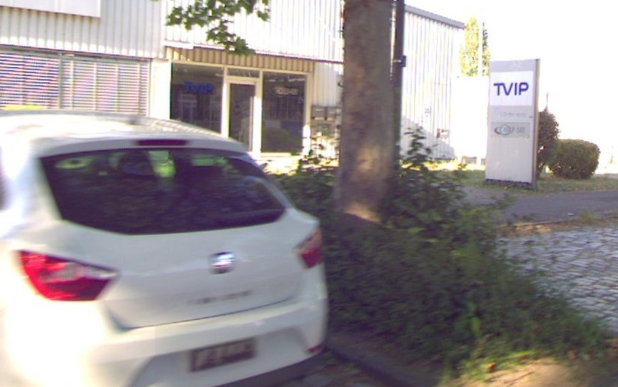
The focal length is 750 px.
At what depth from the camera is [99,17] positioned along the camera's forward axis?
1808 centimetres

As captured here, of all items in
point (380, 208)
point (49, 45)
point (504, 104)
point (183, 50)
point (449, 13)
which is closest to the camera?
point (380, 208)

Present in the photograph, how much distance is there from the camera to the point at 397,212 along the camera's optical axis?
18.9 feet

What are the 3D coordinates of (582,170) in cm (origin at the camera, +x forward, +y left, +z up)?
(1930, -714, 58)

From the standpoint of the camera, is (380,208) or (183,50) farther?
(183,50)

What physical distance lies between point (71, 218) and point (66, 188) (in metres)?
0.14

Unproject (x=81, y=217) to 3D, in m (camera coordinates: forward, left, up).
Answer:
(2.97, 0.88, -0.08)

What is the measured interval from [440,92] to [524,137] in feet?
35.0

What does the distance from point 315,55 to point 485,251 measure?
14.7 m

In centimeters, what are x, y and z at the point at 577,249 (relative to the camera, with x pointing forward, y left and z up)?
(883, -318, -63)

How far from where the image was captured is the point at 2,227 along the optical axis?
3001mm

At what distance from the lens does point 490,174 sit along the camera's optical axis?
53.6 feet

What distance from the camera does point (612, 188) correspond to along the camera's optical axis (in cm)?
1629

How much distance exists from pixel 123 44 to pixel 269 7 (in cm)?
920

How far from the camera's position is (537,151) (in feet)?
50.4

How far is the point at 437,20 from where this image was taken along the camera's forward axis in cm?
2555

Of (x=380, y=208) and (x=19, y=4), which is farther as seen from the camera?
(x=19, y=4)

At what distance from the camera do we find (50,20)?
1736 cm

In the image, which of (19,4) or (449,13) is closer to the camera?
(19,4)

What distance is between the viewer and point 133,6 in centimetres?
1859

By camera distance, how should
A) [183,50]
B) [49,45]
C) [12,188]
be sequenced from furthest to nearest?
[183,50], [49,45], [12,188]

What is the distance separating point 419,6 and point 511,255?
18.1 metres

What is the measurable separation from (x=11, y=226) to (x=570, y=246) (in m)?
7.58
